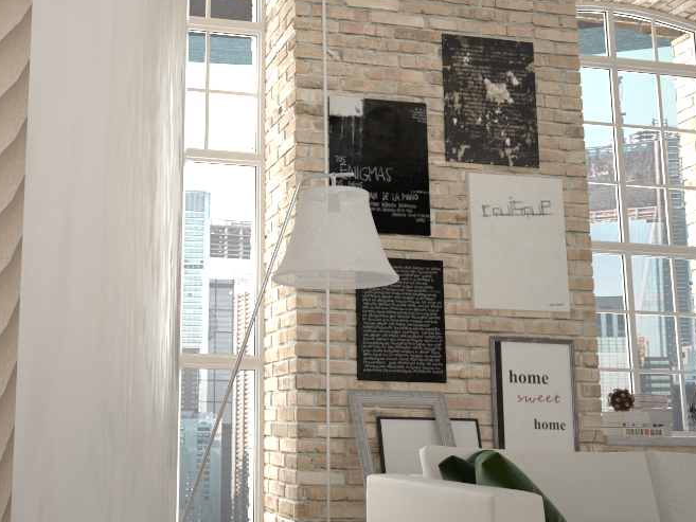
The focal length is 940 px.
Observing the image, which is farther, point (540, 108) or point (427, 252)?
point (540, 108)

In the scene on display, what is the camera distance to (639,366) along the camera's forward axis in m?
6.62

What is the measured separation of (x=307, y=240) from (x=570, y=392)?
2.80m

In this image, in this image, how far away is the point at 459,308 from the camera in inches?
215

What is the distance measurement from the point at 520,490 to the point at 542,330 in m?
2.56

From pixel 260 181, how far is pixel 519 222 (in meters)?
1.55

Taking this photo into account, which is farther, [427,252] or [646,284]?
[646,284]

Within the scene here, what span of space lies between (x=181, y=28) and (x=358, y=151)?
522 centimetres

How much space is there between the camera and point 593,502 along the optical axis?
4.02 metres

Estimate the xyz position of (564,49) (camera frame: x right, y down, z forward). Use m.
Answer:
(1.28, -1.28, 5.99)

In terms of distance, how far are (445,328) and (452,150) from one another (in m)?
1.03

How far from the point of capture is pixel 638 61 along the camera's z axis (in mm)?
6980

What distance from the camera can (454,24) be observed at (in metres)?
5.76

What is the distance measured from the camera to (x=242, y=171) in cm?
589

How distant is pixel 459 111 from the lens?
18.6ft

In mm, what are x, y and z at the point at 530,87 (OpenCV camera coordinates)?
(1061, -1034, 5855)

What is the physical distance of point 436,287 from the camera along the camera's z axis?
542cm

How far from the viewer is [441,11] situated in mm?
5752

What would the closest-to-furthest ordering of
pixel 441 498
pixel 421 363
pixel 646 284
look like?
pixel 441 498 < pixel 421 363 < pixel 646 284

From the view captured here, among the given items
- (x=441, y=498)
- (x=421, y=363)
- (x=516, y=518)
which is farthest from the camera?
(x=421, y=363)

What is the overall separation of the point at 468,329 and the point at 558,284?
610mm

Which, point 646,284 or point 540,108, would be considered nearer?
point 540,108

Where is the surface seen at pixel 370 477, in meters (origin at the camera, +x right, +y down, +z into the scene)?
(0.08, 0.89, 3.99)
